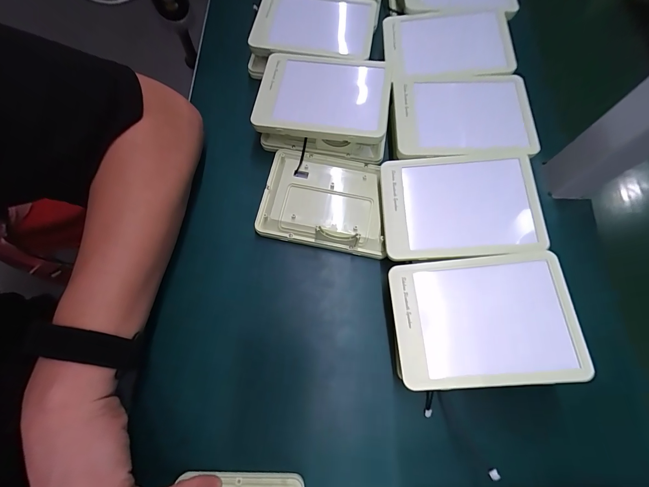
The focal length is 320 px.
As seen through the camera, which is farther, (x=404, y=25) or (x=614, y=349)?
(x=404, y=25)

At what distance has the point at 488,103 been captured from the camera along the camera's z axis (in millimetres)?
358

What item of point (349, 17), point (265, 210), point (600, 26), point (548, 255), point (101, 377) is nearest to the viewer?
point (101, 377)

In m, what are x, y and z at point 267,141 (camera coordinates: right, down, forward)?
(-0.062, -0.111, 0.344)

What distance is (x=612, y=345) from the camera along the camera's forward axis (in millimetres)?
324

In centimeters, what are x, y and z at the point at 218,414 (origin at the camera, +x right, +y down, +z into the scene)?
(-8.9, 14.4, 26.6)

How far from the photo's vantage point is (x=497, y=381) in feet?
0.77

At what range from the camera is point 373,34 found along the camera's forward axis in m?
0.41

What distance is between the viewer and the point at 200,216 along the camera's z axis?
0.32 metres

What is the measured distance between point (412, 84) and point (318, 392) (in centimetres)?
31.6

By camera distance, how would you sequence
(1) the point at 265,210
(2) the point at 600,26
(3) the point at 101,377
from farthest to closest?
(2) the point at 600,26 > (1) the point at 265,210 > (3) the point at 101,377

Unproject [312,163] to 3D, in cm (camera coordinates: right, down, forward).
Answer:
(-1.2, -8.4, 33.1)

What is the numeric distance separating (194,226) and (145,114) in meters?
0.10

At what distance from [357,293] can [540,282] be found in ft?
0.50

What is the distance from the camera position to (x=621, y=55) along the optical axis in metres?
0.56

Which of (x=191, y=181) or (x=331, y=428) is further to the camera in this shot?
(x=191, y=181)

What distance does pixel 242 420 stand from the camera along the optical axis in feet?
0.88

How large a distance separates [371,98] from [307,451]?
0.35 m

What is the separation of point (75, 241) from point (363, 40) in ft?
2.14

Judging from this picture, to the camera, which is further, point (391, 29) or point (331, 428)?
point (391, 29)

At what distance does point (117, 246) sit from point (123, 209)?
0.03 metres

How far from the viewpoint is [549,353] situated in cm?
26.1

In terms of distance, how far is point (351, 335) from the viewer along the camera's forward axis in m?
0.29
